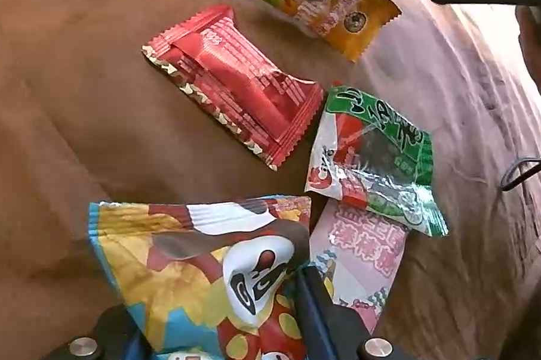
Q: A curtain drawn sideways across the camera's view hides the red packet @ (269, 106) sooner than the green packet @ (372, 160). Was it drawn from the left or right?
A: left
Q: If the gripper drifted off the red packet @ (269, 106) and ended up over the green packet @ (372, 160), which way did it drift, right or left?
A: right
